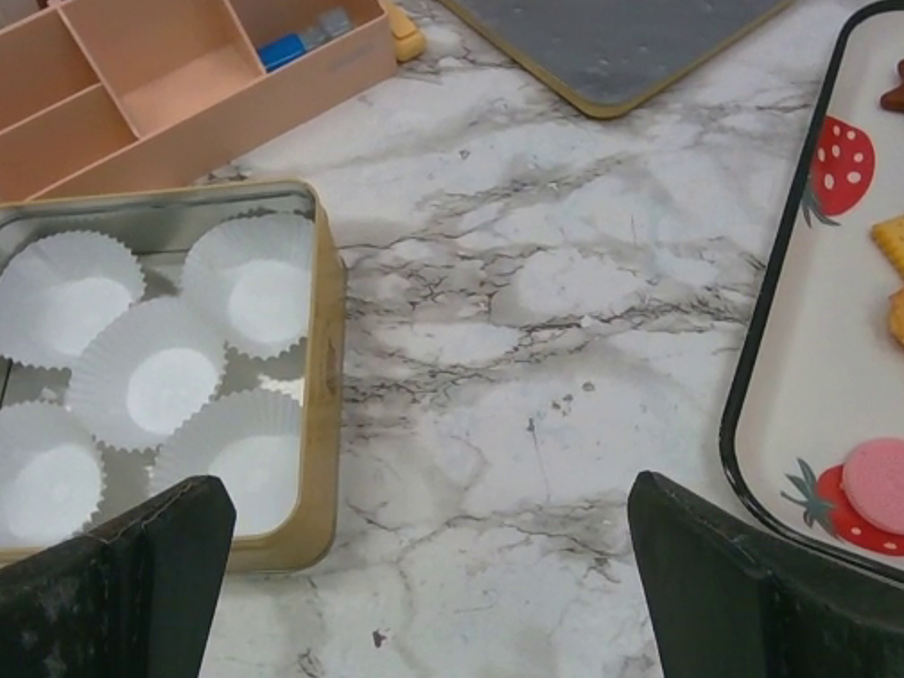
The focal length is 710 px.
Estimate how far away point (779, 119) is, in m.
0.411
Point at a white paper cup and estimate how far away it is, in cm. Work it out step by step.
Location: (151, 368)
Edge pixels: (88, 426), (203, 323)
Size in the image = sqrt((203 - 88)**2 + (426 - 323)**2) = 154 px
True size ~ 7.3 cm
Distance from the camera = focal length * true size / size in the image = 710 * 7.3 / 154 = 33.7 cm
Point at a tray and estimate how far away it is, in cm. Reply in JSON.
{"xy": [825, 382], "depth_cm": 33.9}
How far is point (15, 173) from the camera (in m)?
0.381
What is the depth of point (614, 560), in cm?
31.7
